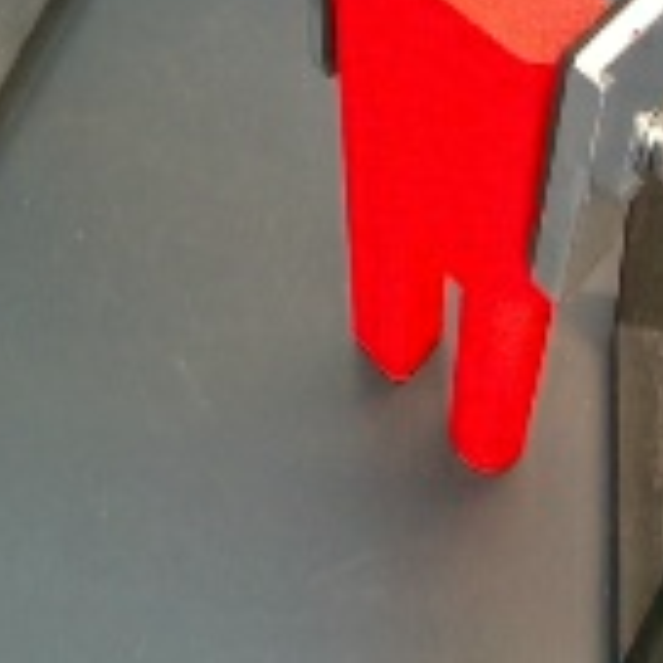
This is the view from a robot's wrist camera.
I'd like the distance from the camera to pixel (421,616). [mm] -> 179mm
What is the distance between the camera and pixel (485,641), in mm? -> 175mm
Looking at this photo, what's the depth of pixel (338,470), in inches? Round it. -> 8in
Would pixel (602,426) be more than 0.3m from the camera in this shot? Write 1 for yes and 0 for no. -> 0
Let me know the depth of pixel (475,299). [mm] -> 157mm
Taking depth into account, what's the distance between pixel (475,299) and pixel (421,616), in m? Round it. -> 0.06m
